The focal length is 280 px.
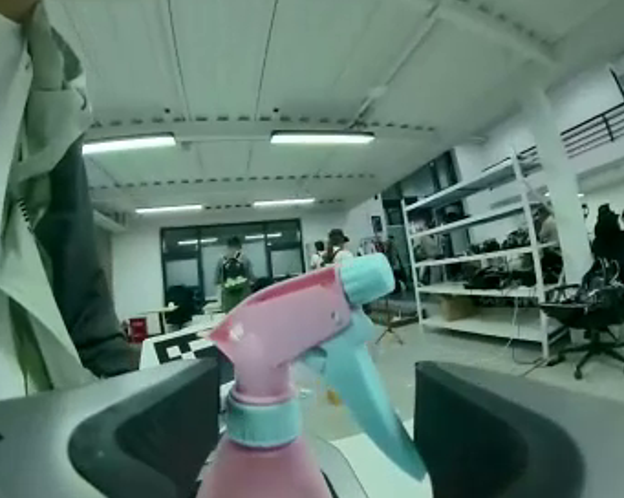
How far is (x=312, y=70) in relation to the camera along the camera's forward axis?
7.521ft

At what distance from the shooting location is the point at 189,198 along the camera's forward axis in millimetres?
4983

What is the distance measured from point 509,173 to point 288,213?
434.9 centimetres

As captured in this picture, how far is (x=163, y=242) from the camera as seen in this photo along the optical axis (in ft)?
17.938

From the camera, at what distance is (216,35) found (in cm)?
171.2

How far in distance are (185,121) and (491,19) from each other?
10.388ft

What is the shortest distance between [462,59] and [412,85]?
59.1 cm

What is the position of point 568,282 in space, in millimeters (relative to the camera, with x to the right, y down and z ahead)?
(2420, 354, 2071)

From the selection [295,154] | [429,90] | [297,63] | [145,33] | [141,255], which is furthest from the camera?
[141,255]

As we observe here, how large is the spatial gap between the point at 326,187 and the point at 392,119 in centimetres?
213.2

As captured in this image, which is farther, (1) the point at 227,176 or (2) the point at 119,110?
(1) the point at 227,176

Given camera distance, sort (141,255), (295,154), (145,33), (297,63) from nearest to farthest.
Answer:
1. (145,33)
2. (297,63)
3. (295,154)
4. (141,255)

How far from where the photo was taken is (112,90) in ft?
6.613

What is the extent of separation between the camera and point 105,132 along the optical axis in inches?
100.29

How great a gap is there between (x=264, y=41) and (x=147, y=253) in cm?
511.1

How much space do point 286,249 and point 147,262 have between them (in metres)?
3.035

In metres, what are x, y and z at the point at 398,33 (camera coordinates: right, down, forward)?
(0.722, -1.783, 1.879)

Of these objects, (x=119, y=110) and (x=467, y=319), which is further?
(x=467, y=319)

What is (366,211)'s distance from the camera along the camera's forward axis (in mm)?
6025

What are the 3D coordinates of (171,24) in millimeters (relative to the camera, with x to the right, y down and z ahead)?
(-1017, -1594, 1506)

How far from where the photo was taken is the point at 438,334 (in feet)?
11.322

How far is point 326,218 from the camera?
19.589 feet

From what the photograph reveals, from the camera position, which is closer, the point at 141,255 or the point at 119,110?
the point at 119,110
